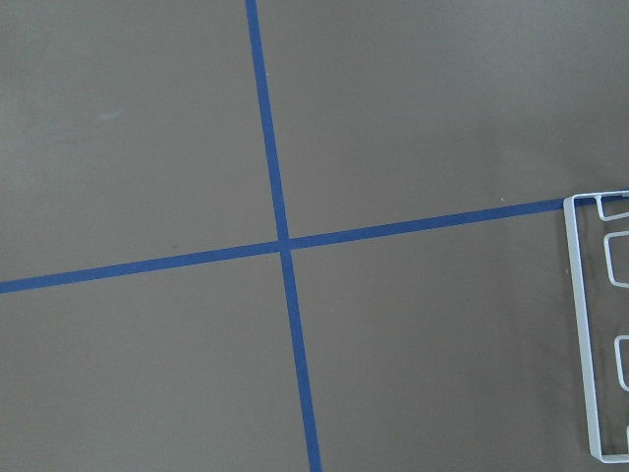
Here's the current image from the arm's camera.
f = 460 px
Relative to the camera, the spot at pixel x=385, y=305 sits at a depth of 16.0 in.
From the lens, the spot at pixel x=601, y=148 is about 16.6 in away.
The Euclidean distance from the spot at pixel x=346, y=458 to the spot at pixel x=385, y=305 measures 5.4 in.
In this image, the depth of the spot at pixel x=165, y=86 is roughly 16.8 in.
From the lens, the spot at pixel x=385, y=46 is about 17.0 in away.
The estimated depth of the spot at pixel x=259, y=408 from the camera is 15.8 in.
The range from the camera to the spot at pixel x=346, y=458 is 15.6 in.
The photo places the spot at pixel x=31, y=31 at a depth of 17.0 in.
